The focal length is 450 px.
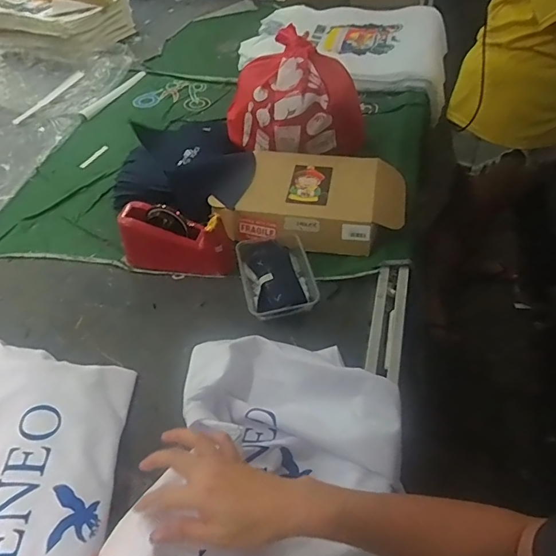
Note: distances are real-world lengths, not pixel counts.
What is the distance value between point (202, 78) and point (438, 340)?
1.172 metres

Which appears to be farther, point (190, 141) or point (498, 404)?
point (498, 404)

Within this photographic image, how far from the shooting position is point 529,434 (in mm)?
1448

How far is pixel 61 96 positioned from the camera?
1.330 meters

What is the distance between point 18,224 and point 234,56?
884mm

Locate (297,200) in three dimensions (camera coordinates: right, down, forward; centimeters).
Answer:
(3.7, -14.9, 86.1)

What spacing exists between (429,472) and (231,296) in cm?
113.8

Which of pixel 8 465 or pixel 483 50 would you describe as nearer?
pixel 8 465

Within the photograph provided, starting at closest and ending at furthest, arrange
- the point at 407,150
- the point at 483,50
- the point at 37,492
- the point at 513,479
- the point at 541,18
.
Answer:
1. the point at 37,492
2. the point at 541,18
3. the point at 483,50
4. the point at 407,150
5. the point at 513,479

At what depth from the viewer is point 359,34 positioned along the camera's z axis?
1492 millimetres

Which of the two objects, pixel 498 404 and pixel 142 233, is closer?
pixel 142 233

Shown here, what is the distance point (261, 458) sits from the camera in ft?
1.951

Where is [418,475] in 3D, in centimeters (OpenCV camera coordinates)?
(47.7, 66.9, 151.3)

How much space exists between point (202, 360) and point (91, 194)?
1.760ft

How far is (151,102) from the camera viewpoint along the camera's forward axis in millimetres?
1268

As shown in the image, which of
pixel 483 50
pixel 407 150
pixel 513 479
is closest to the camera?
pixel 483 50

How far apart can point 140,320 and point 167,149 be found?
0.395 metres

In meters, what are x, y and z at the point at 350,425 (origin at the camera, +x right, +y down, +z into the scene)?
(0.098, 0.199, 0.603)

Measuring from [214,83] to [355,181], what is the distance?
26.58 inches

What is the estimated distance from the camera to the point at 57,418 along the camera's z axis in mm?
575

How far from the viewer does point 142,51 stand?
5.041 feet

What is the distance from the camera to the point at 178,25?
174.5cm

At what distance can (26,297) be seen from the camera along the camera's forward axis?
2.641 ft
